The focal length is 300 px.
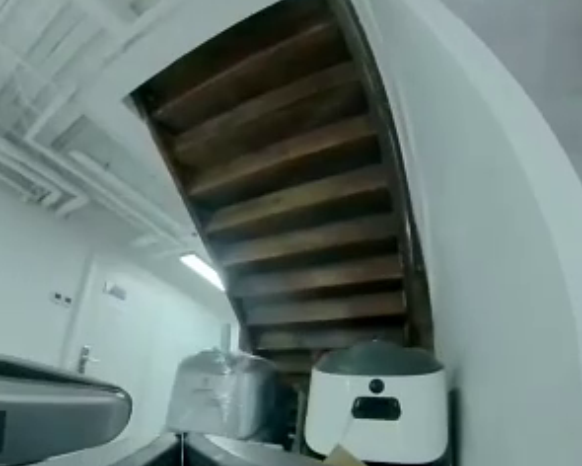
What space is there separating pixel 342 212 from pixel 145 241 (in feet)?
6.321

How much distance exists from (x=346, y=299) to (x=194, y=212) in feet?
3.852

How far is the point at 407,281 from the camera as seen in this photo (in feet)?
6.108

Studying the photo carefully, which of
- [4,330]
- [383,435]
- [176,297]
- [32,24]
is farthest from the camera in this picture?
[176,297]

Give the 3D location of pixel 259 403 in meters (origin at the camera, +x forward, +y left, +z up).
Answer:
(1.229, 0.104, -0.763)

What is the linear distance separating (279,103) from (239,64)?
0.284 meters

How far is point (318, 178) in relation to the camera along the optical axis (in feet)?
5.971

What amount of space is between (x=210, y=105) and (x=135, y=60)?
0.485 meters

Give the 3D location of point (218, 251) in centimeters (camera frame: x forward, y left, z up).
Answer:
(204.8, 49.6, -12.4)

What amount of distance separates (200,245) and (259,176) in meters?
1.682

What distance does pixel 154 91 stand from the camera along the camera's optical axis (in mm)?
1716

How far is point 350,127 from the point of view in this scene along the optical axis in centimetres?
162.6

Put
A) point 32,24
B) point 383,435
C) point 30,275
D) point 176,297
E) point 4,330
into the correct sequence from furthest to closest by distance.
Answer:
point 176,297
point 30,275
point 4,330
point 32,24
point 383,435

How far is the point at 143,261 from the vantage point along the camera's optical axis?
9.797 ft

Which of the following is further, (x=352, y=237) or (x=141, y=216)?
(x=141, y=216)

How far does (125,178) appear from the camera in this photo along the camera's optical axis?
221.8 cm

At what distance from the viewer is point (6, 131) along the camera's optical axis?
5.377ft

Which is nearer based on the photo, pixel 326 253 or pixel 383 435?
pixel 383 435

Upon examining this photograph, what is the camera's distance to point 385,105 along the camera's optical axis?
1602 mm

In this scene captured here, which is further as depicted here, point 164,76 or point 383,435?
point 164,76

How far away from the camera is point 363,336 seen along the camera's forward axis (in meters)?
2.101

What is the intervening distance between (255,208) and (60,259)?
175.8cm

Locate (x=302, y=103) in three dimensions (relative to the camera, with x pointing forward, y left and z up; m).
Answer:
(1.574, -0.082, 0.658)
